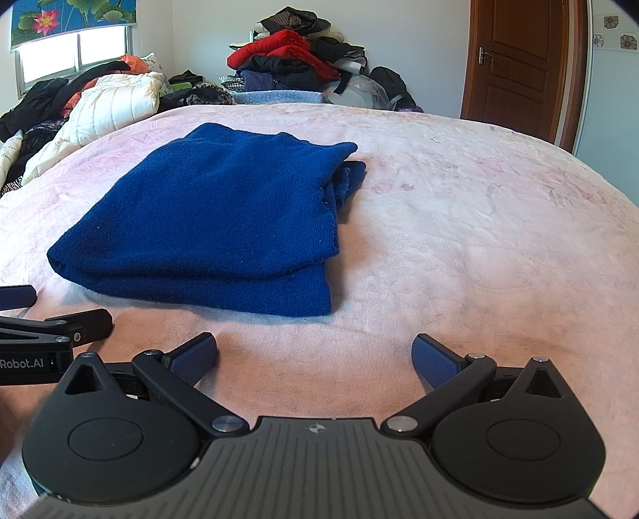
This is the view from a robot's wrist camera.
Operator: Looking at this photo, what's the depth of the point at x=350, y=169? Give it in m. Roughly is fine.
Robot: 0.30
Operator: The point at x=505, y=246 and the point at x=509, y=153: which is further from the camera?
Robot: point at x=509, y=153
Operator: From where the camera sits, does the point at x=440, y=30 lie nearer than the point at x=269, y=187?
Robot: No.
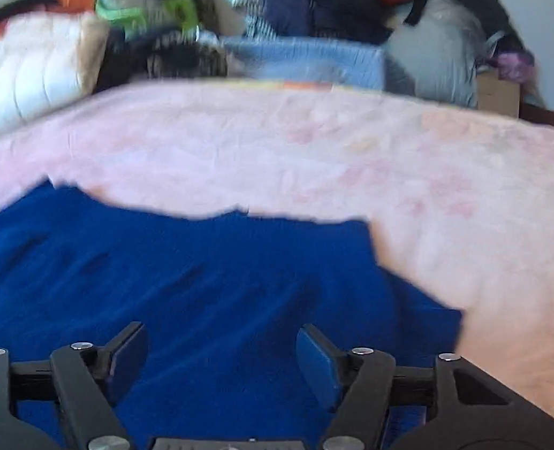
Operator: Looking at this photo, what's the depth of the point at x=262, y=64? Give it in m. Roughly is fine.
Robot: 0.76
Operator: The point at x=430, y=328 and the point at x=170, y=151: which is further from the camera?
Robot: point at x=170, y=151
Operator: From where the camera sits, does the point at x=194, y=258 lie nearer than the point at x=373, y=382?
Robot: No.
